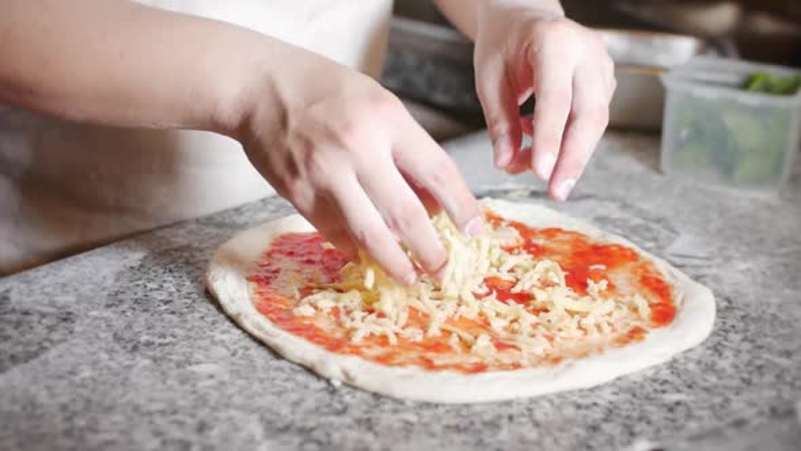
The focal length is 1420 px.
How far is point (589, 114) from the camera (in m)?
0.903
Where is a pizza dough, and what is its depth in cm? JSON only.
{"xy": [459, 383], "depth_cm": 80.2}
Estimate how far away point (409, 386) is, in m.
0.800
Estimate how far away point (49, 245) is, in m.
1.059
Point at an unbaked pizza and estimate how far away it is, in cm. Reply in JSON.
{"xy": [469, 314], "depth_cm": 87.9}
